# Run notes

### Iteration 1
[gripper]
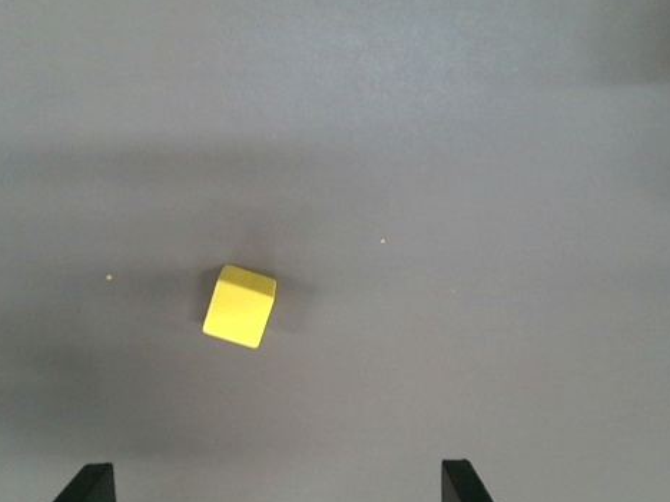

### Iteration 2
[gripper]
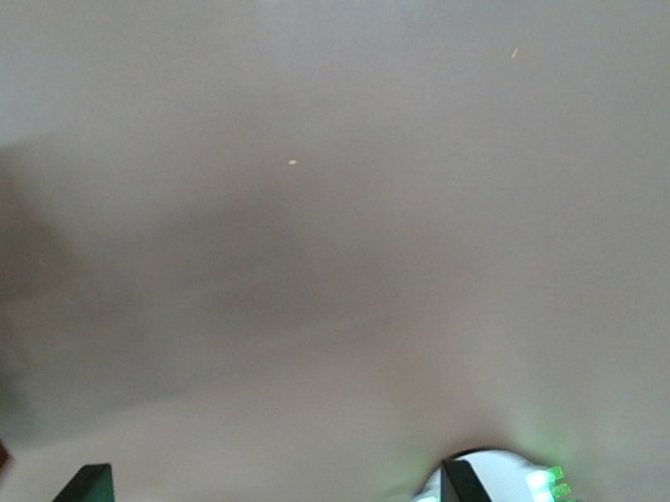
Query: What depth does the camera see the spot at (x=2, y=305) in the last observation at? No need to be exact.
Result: That's 0.65 m.
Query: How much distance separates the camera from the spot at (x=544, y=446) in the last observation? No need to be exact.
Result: 0.75 m or so.
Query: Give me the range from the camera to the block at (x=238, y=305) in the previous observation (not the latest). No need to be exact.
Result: It's roughly 0.45 m from the lens.
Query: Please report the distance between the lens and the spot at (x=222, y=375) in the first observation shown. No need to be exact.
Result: It's about 0.52 m away.
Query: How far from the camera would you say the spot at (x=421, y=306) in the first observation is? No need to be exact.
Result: It's 0.51 m away.
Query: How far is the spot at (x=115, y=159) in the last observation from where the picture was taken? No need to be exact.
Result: 0.59 m.
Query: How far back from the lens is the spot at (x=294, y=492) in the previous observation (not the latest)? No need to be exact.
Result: Roughly 0.56 m from the viewpoint.
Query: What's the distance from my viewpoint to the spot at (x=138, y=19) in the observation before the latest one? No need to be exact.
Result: I'd estimate 0.44 m.
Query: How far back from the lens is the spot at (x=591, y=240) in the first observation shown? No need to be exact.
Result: The depth is 0.50 m.
